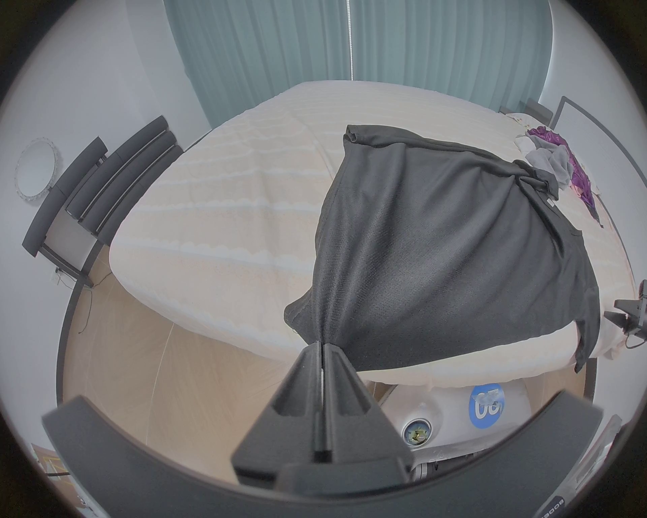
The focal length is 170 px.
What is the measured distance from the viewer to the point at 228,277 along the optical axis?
169 mm

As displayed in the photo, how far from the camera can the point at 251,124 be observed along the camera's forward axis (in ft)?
1.327

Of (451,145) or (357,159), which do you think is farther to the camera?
(451,145)

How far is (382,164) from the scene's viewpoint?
20.7cm

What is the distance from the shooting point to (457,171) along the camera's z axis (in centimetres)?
20.5

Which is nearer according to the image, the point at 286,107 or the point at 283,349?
the point at 283,349

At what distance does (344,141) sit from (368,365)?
0.315 m

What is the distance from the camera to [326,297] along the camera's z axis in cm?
12.5

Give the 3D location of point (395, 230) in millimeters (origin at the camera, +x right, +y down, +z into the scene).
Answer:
(68, -27, 156)

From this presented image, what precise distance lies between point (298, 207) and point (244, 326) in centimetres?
14.6

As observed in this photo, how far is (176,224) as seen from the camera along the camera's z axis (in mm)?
218

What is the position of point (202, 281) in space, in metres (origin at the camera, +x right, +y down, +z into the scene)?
(-0.134, 0.025, 0.170)

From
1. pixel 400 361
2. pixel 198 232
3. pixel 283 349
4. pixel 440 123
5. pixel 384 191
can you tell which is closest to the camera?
pixel 400 361

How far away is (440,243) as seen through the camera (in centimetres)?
14.5

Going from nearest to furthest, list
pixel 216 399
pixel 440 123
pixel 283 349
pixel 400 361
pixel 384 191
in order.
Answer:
pixel 400 361 < pixel 283 349 < pixel 384 191 < pixel 440 123 < pixel 216 399

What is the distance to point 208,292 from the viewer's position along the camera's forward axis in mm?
165

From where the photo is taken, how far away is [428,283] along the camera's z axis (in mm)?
127

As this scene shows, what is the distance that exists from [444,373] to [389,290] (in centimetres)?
10.1

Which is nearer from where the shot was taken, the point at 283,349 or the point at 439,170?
the point at 283,349

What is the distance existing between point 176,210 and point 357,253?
0.988 feet

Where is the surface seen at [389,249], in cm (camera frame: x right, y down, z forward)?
(5.8, -0.9, 14.7)

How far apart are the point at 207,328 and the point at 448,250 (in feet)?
0.864
